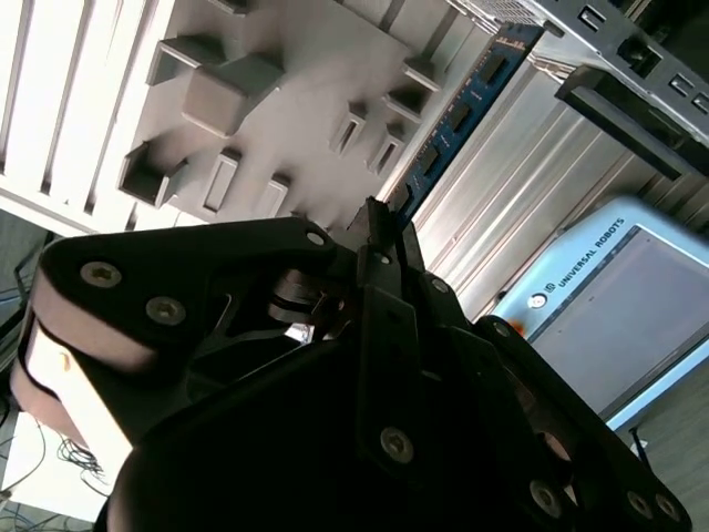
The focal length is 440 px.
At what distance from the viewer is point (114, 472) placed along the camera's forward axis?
2.72 inches

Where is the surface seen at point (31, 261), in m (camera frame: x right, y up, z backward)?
(-1.019, 0.005, -1.376)

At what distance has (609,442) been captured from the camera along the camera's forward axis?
96 mm

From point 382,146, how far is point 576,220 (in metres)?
0.202

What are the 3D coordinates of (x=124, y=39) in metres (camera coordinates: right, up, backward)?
(-0.177, 0.173, -0.337)

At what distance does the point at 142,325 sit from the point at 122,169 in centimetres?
32.2

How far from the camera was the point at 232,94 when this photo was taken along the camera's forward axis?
220mm

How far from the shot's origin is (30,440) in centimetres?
170.3

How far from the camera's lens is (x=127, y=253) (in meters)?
0.084

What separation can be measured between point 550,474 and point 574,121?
1.200ft

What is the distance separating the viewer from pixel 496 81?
0.140 m

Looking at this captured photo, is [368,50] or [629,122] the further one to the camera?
[368,50]

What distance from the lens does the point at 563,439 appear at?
100 mm

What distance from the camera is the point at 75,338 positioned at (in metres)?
0.072

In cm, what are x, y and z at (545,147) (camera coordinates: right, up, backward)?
(16.7, 10.0, -37.9)

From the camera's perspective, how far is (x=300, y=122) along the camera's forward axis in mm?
362

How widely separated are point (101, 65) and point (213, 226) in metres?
0.332

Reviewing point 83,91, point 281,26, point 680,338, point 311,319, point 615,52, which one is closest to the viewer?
point 311,319

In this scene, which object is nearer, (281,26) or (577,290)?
(281,26)

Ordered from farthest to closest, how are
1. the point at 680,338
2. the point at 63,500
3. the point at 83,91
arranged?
the point at 63,500
the point at 680,338
the point at 83,91

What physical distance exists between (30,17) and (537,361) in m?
0.421

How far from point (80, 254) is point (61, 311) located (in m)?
0.012
